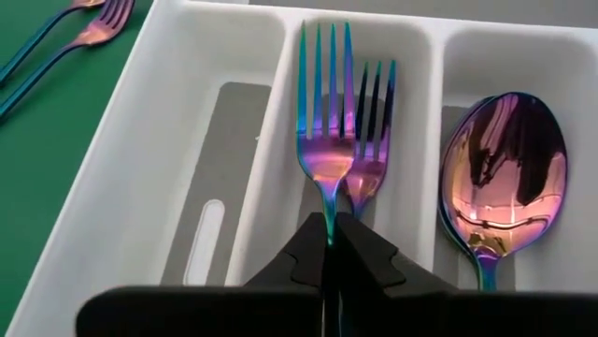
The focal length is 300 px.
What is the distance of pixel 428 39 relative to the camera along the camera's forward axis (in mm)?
117

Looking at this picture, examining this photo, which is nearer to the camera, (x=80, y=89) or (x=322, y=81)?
(x=322, y=81)

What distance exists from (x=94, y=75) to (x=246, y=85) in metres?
0.102

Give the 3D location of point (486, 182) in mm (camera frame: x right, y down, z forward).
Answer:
(72, 5, 117)

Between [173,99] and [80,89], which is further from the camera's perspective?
[80,89]

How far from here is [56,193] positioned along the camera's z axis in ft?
0.526

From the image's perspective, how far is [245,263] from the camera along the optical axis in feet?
0.328

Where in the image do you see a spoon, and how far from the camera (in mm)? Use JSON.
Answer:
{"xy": [509, 178], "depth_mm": 115}

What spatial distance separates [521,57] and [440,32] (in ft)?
0.110

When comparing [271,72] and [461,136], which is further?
[271,72]

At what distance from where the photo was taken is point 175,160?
143mm

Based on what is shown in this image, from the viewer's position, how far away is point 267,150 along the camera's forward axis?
0.362 ft

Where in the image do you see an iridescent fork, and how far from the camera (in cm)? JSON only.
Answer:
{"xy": [327, 157], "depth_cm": 11.1}

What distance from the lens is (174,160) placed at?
0.143 metres

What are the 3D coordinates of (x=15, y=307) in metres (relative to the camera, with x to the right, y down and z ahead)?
(-0.135, 0.065, 0.141)

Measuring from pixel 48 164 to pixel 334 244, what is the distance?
0.171m

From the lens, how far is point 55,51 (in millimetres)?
196

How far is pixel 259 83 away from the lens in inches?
6.42

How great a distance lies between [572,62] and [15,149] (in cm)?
27.4
